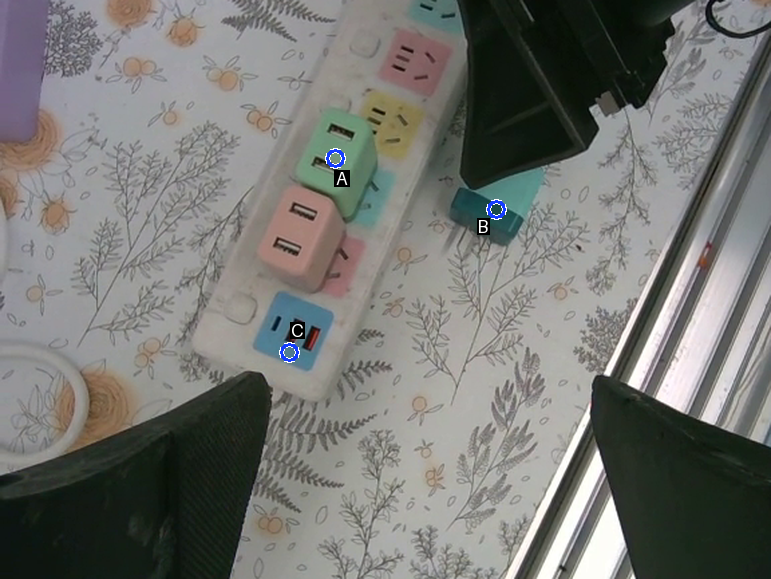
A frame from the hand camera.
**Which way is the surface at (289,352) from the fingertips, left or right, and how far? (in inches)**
left 2.9 in

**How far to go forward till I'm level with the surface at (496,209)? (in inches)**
6.1 in

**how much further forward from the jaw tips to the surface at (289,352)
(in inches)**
3.3 in

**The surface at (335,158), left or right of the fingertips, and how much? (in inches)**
left 1.7 in

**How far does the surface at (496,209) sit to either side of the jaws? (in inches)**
right 1.5 in

